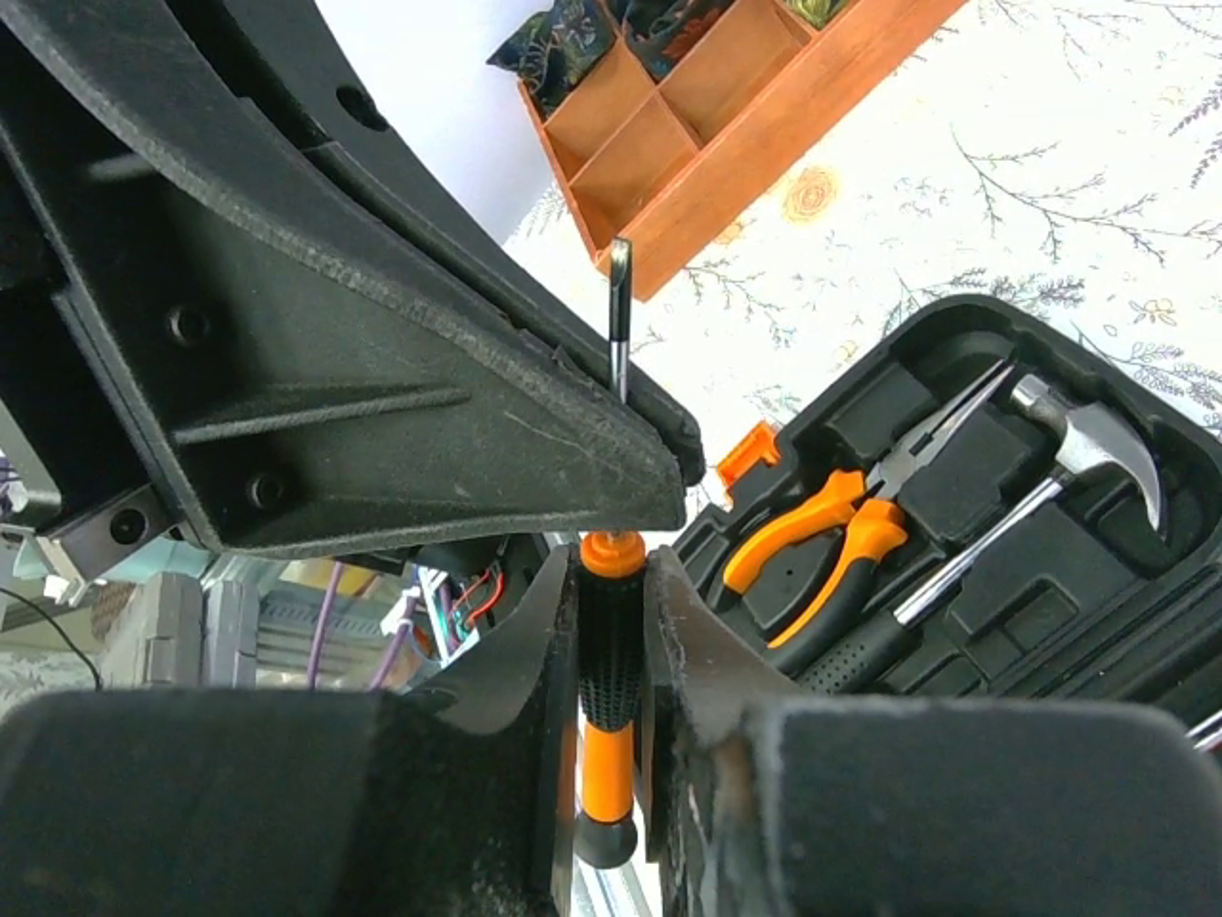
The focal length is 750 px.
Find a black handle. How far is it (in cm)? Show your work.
Position in the image: (860, 660)
Endpoints: (842, 640), (876, 679)
Size in the image = √((876 − 842)² + (679 − 640)²) = 52 px
Physical size ≈ 1.9 cm
Depth = focal length × physical size ÷ size in the image = 750 × 1.9 ÷ 52 = 27.4 cm
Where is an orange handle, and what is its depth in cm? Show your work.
Position in the image: (825, 511)
Endpoints: (726, 586), (863, 479)
Size in the image = √((863 − 726)² + (586 − 479)²) = 174 px
Physical size ≈ 7.7 cm
Depth = focal length × physical size ÷ size in the image = 750 × 7.7 ÷ 174 = 33.2 cm
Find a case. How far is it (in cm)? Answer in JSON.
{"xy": [1083, 606], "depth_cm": 24.4}
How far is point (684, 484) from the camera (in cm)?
11.0
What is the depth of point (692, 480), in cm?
11.6
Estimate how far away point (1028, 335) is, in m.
0.278
